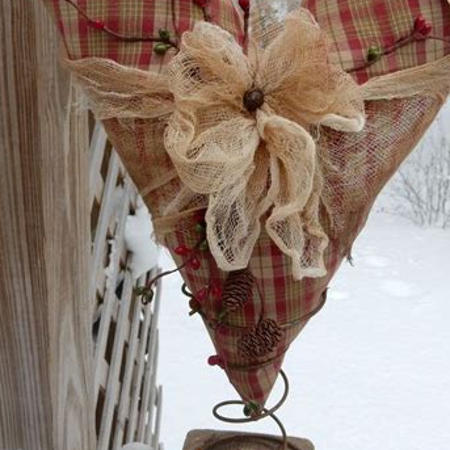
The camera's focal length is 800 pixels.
The breadth of the burlap bow near (261,139) is about 0.16 m.
The burlap bow near (261,139) has a depth from the camera of 0.45 m.
The distance between the lens and the fabric heart near (209,76) is 0.45 m.
The estimated depth of the red berry sprig near (417,37) from the camera is 0.48 m.
